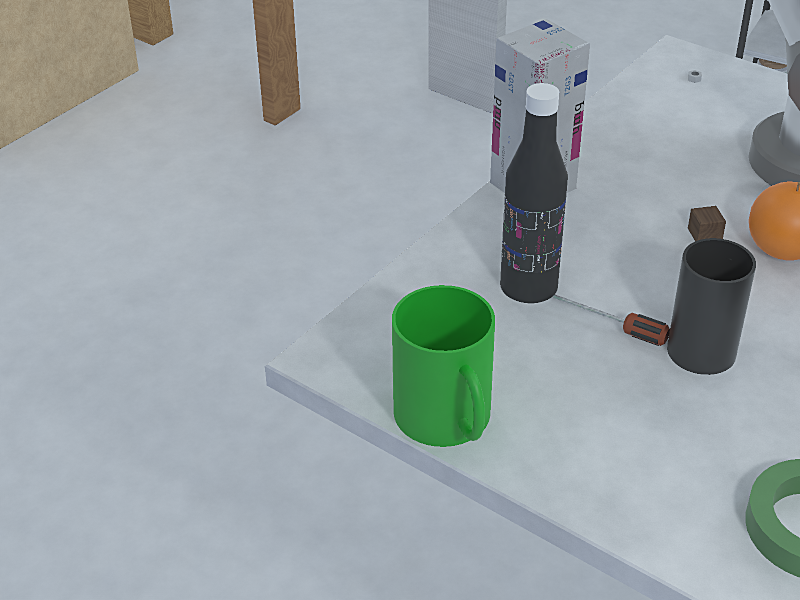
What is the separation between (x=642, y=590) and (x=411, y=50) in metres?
2.679

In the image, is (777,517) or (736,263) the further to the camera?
(736,263)

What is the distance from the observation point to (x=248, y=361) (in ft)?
8.529

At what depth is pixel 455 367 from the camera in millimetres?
1091

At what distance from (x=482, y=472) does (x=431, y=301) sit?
0.160 metres

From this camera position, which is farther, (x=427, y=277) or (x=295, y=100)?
(x=295, y=100)

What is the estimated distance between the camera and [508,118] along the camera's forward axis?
1.386m

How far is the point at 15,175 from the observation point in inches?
122.64

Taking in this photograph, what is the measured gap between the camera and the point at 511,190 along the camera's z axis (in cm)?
123.0

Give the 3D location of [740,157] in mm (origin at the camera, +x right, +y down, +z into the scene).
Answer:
(400, -168, 1502)

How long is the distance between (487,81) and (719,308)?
2163 millimetres

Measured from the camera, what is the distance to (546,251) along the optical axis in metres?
1.263

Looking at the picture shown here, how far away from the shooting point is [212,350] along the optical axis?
103.39 inches

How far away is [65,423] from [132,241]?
57.6 centimetres

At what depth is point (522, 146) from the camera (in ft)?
3.971

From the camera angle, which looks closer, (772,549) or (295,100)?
(772,549)

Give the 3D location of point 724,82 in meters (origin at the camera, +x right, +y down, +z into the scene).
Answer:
(0.414, -0.278, 1.631)

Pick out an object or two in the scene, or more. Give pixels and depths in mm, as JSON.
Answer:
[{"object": "cube", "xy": [706, 223], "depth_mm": 1358}, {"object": "mug", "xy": [442, 379], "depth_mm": 1099}]
